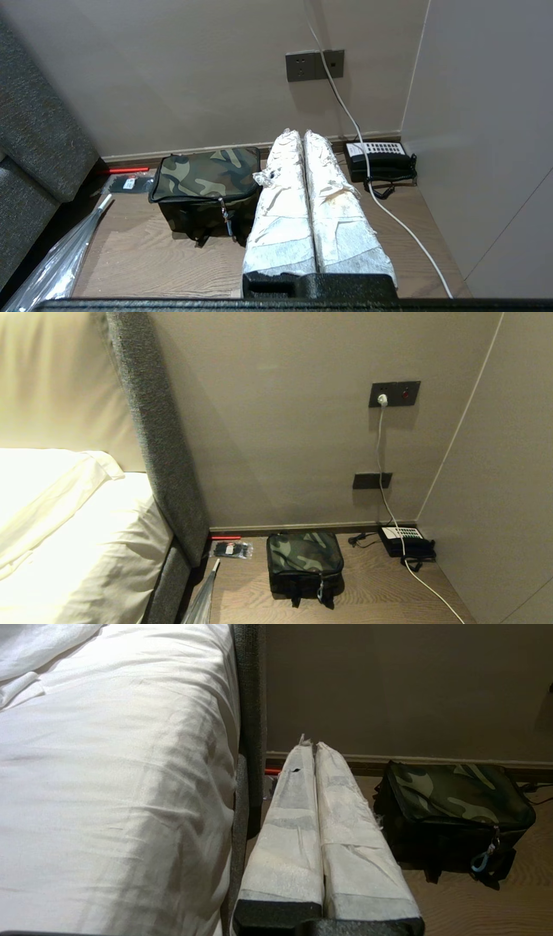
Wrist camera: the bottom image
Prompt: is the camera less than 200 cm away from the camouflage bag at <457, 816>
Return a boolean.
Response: True

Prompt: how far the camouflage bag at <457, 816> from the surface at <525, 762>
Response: 47.1 cm

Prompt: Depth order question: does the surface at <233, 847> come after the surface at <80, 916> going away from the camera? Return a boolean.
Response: True

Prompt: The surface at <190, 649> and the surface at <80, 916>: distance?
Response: 34.8 cm

